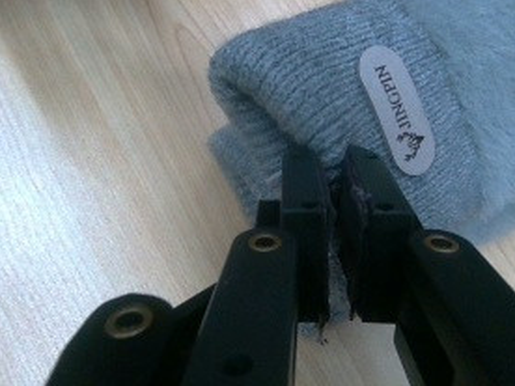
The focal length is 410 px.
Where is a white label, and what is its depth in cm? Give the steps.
Position in the image: (398, 109)
Edges: (373, 47), (424, 172)
Size in the image = √((424 − 373)² + (172 − 47)²) = 135 px
Real size ≈ 3.7 cm
Distance = focal length × real size ÷ size in the image = 410 × 3.7 ÷ 135 = 11.2 cm
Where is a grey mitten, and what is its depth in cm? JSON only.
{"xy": [454, 97], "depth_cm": 11.9}
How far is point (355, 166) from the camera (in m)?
0.09
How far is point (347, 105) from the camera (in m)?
0.10
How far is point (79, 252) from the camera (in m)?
0.14
